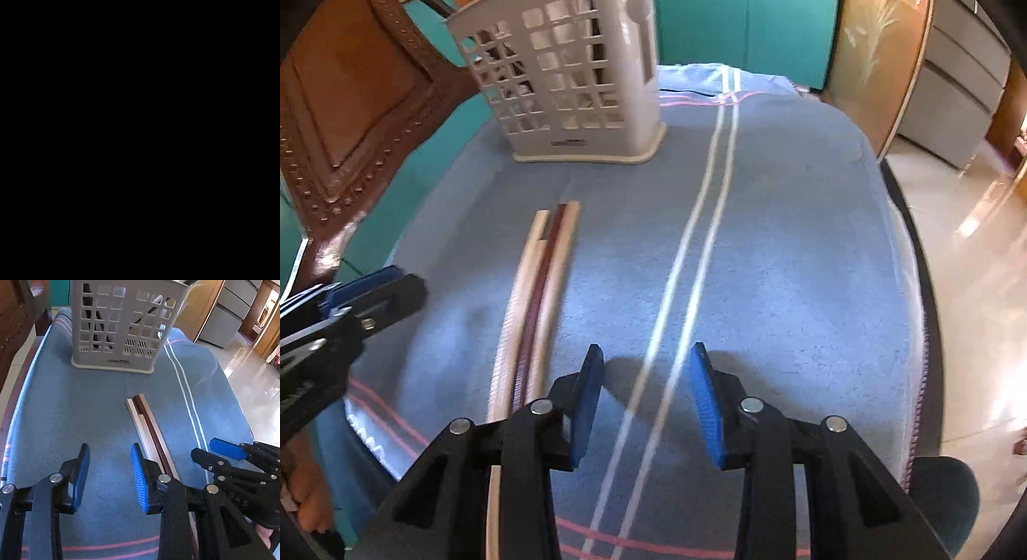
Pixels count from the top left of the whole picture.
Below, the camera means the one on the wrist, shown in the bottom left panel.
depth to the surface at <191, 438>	20.3 centimeters
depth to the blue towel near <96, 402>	18.7 centimeters
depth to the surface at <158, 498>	7.3 centimeters
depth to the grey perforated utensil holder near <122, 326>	16.0 centimeters
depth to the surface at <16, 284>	9.0 centimeters
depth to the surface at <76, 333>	15.8 centimeters
